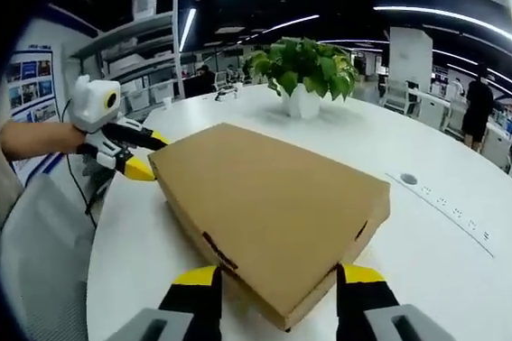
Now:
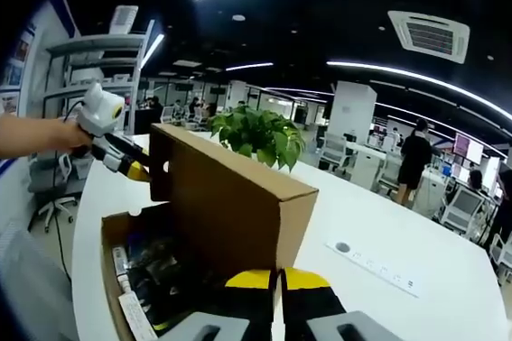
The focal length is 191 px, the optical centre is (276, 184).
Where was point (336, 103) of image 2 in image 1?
[392, 50]
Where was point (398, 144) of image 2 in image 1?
[461, 94]
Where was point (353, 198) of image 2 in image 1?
[419, 134]
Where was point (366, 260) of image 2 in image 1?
[436, 197]
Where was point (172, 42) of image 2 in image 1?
[207, 13]
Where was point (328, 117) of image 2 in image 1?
[387, 65]
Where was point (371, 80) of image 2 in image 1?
[424, 25]
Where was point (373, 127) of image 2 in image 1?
[434, 76]
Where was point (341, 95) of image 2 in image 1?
[396, 41]
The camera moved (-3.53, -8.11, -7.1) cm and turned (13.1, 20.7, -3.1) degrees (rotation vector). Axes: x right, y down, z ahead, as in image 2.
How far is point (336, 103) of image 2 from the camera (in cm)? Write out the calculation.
Same point in image 1: (392, 50)
Lens distortion: too large to triangulate
Depth by eye ~ 524.4 cm
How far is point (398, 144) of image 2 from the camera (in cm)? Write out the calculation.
Same point in image 1: (461, 94)
Lens distortion: too large to triangulate
Depth by eye ~ 453.2 cm
